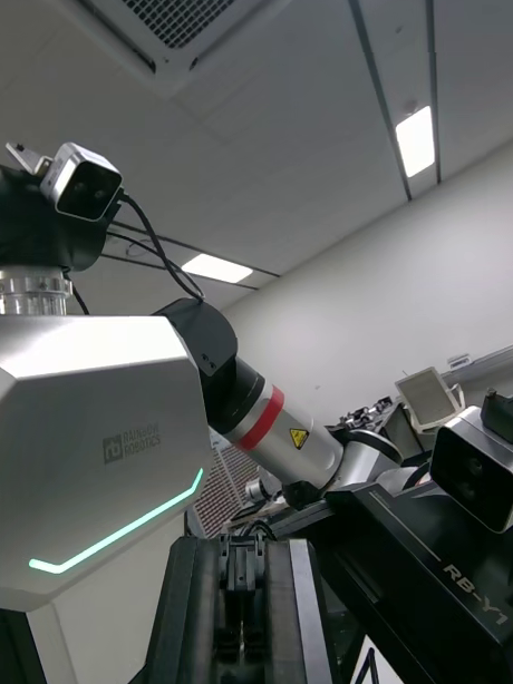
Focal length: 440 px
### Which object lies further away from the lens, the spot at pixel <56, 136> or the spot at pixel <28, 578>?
The spot at pixel <56, 136>.

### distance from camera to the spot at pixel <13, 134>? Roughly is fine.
201 centimeters.

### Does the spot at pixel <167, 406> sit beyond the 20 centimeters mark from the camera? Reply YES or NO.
YES.

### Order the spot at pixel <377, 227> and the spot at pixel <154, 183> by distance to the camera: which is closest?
The spot at pixel <154, 183>.

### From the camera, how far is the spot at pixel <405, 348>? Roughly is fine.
508 centimeters.

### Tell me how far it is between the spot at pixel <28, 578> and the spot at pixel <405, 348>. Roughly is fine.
519 centimeters.

